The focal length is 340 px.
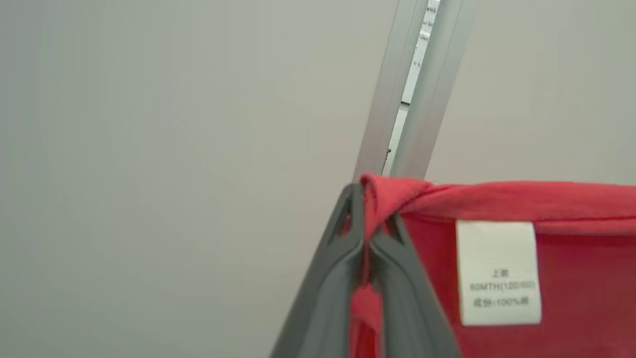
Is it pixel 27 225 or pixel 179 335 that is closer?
pixel 27 225

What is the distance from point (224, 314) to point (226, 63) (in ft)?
0.879

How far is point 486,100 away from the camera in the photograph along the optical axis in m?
0.372

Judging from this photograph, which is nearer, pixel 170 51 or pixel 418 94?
pixel 170 51

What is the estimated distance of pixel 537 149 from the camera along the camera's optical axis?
388mm

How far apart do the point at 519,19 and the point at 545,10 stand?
0.112 ft

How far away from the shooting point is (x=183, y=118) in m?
0.343

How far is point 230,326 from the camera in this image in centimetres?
38.4

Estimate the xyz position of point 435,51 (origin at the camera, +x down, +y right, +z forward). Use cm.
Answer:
(-14.2, 13.1, 35.8)

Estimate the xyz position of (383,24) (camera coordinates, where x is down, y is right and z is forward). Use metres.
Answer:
(-0.162, 0.069, 0.340)

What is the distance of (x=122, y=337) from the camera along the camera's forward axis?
37.4 centimetres

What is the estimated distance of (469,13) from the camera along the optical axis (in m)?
0.348

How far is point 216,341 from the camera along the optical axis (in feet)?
1.268

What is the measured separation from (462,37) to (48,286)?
1.663ft

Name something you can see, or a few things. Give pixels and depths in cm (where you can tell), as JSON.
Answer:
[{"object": "white care label", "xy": [498, 273]}, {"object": "pale wall", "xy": [121, 147], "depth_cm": 33.8}, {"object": "garment", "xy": [600, 263]}]

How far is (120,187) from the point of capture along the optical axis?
341 mm

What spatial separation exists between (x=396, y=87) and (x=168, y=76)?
23.3cm
